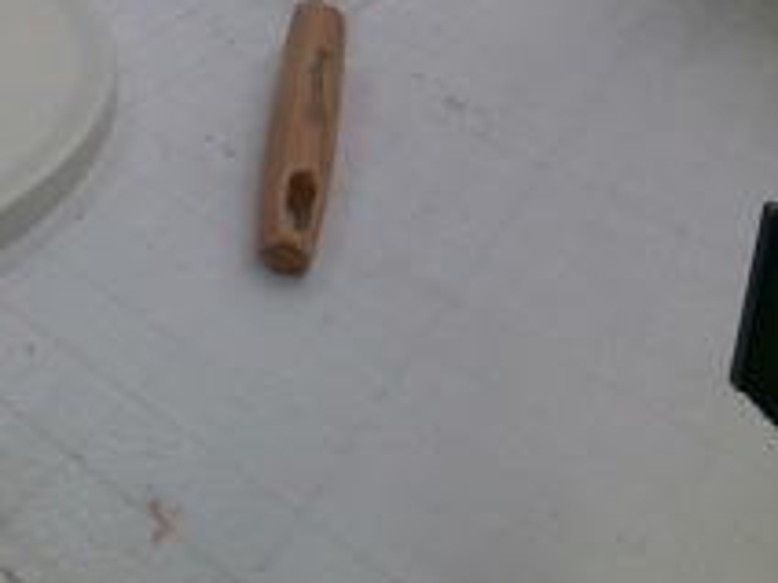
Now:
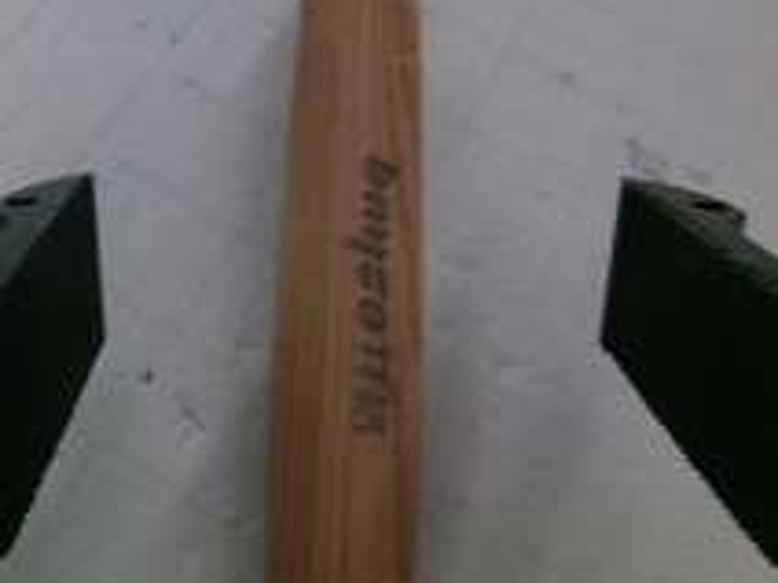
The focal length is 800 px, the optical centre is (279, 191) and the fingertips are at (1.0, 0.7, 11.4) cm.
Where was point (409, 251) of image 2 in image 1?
[333, 82]
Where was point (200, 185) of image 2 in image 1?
[240, 86]
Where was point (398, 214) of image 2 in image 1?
[329, 68]
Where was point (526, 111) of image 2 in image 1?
[398, 83]
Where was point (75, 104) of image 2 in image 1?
[183, 55]
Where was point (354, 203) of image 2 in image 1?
[311, 63]
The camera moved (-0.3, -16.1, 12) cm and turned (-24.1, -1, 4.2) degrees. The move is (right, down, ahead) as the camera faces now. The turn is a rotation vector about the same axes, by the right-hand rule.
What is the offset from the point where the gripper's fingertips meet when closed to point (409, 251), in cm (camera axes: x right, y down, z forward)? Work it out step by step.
Match in image 1: (333, 82)
Lens distortion: small
With the camera's turn undone = (333, 82) rotated by (24.1, 1, -4.2) degrees = (334, -312)
Shift in y = -312 - 251 = -563 px
Pixels from centre = -312 - 191 = -503 px
Depth = (focal length · move down - pixels from centre · move ahead) / shift = (800 · (-16.1) - (-503) · 12) / (-563) = (-12880 - (-6036)) / (-563) = -6844 / (-563) = 12.2 cm
Right of the camera = (x - centre x) · depth / focal length = (409 - 279) · 12.2 / 800 = 2.0 cm
Down from the camera = (y - centre y) · depth / focal length = (251 - 191) · 12.2 / 800 = 0.9 cm
Offset = (right, down, depth) - fingertips = (2.0, 0.9, 12.2) - (1.0, 0.7, 11.4) = (1.0, 0.2, 0.8) cm
If I closed now, would that point be between the fingertips? maybe
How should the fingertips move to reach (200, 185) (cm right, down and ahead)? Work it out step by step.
Match in image 1: (240, 86)
Lens distortion: small
With the camera's turn undone = (240, 86) rotated by (24.1, 1, -4.2) degrees = (226, -297)
Shift in y = -297 - 185 = -482 px
Pixels from centre = -297 - 191 = -488 px
Depth = (focal length · move down - pixels from centre · move ahead) / shift = (800 · (-16.1) - (-488) · 12) / (-482) = (-12880 - (-5856)) / (-482) = -7024 / (-482) = 14.6 cm
Right of the camera = (x - centre x) · depth / focal length = (200 - 279) · 14.6 / 800 = -1.4 cm
Down from the camera = (y - centre y) · depth / focal length = (185 - 191) · 14.6 / 800 = -0.1 cm
Offset = (right, down, depth) - fingertips = (-1.4, -0.1, 14.6) - (1.0, 0.7, 11.4) = (-2.4, -0.8, 3.2) cm
If I closed now, would that point be between the fingertips? no
